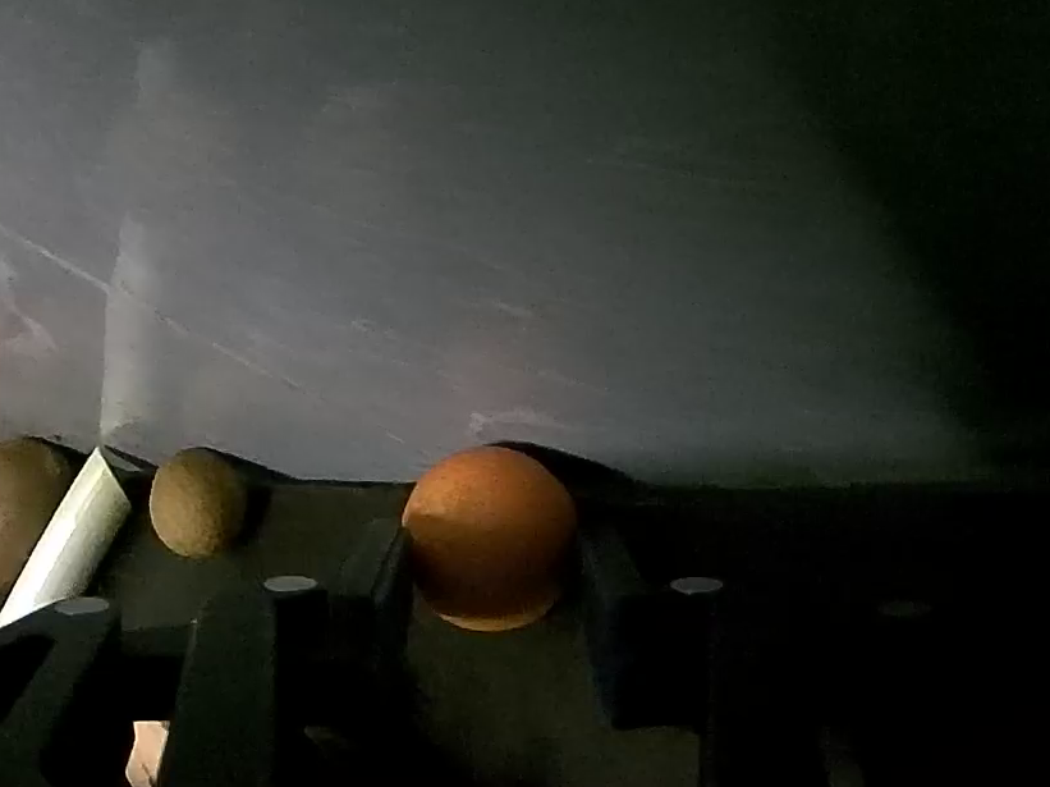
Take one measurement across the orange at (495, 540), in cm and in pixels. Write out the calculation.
Physical span ≈ 3.0 cm
Edges: (473, 450), (517, 629)
Span in pixels = √((517 − 473)² + (629 − 450)²) = 184 px
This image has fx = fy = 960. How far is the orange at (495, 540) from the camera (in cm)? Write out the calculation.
Distance from the camera = focal length × physical span ÷ span in pixels = 960 × 3.0 ÷ 184 = 15.7 cm
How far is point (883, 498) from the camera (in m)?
0.142
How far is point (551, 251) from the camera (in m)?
0.106
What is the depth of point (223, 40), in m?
0.082
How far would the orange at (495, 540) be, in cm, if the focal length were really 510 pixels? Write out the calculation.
Distance from the camera = focal length × physical span ÷ span in pixels = 510 × 3.0 ÷ 184 = 8.3 cm
